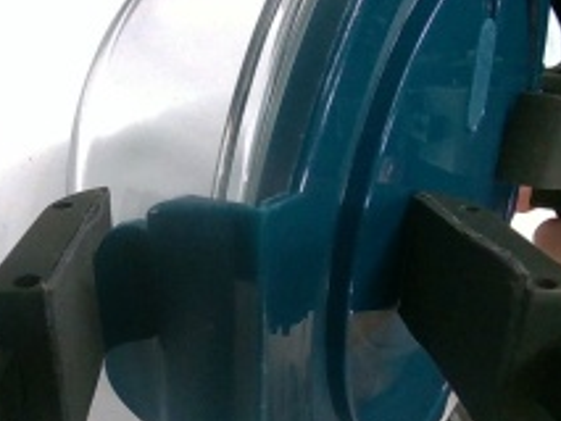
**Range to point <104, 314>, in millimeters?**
96 millimeters.

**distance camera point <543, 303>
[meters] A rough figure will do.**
Roughly 0.08 meters.

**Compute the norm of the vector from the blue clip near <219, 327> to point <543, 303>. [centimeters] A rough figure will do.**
The distance is about 5 centimeters.

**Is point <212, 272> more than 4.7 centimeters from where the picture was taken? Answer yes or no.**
Yes.

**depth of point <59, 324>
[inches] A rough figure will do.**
About 3 inches from the camera.

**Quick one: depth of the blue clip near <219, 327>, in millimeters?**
It's roughly 87 millimeters from the lens.

